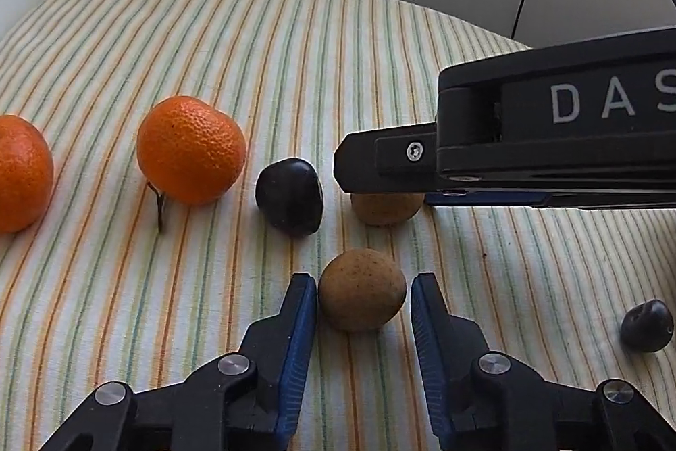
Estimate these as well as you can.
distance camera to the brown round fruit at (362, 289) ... 11.0 centimeters
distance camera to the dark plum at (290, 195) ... 12.6 centimeters
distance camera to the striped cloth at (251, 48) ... 19.5 centimeters
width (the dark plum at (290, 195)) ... 2.1 centimeters
